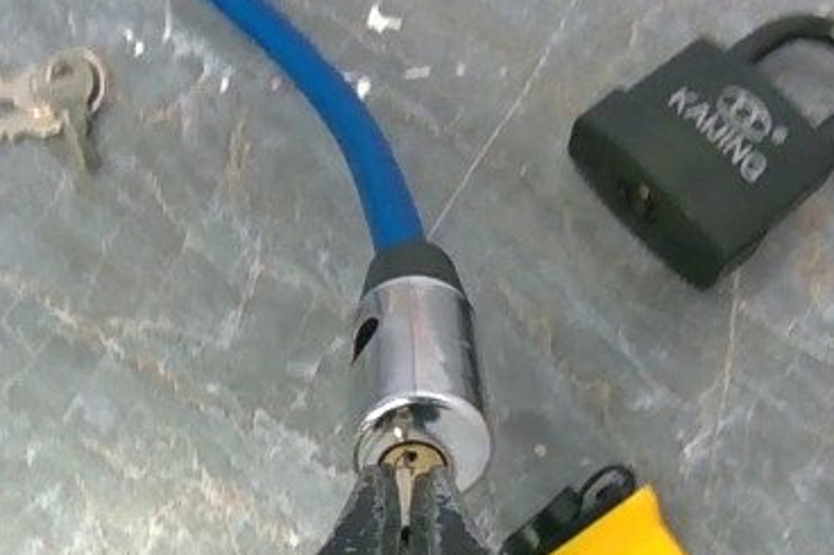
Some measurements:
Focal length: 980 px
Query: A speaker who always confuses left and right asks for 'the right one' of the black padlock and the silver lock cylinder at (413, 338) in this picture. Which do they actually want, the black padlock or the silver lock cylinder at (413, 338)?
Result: the silver lock cylinder
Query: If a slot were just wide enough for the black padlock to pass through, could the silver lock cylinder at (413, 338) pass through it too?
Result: yes
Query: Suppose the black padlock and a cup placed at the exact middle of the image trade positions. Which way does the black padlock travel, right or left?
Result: left
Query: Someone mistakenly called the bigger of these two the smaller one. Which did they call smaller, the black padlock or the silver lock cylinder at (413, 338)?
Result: the black padlock
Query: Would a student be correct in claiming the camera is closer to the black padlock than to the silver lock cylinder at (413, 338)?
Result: no
